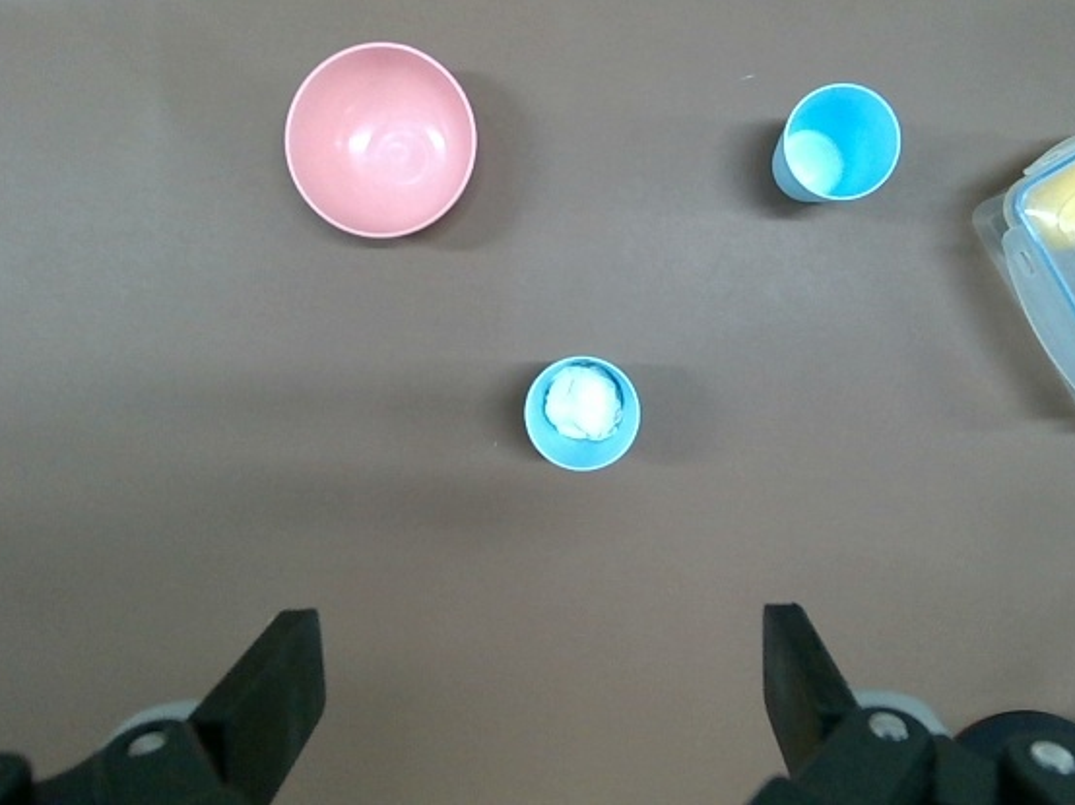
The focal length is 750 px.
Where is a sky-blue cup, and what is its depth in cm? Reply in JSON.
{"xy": [837, 150], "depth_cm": 56.3}
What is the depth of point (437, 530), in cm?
59.1
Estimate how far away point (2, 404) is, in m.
0.589
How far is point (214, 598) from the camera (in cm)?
59.7
